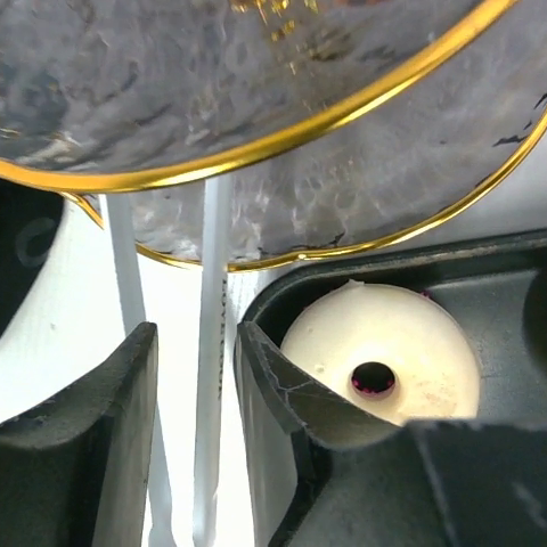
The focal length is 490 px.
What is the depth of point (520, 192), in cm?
17.8
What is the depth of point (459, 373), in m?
0.161
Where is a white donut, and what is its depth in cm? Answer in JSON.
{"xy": [373, 324], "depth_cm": 16.9}
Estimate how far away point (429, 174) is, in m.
0.163
